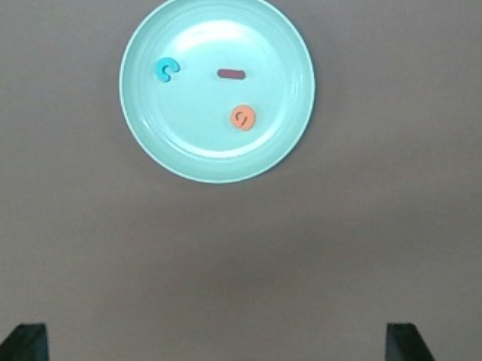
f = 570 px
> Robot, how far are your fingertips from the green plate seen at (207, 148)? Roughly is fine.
about 17 inches
